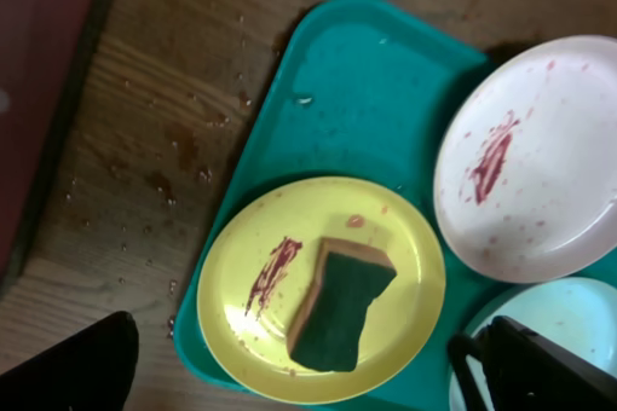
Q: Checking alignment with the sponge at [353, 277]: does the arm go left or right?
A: right
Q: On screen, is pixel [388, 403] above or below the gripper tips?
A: below
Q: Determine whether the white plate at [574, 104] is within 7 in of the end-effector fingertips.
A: no
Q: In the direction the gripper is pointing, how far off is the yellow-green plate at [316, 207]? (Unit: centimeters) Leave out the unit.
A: 18.4
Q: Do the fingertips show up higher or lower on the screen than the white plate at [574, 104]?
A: lower
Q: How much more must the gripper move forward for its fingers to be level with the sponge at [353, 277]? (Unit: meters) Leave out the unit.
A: 0.153
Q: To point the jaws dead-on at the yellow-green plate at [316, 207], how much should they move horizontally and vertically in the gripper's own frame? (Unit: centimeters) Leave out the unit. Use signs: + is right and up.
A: 0.4, -6.3
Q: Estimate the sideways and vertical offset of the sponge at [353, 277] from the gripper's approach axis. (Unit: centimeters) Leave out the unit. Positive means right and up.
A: 3.0, -10.2
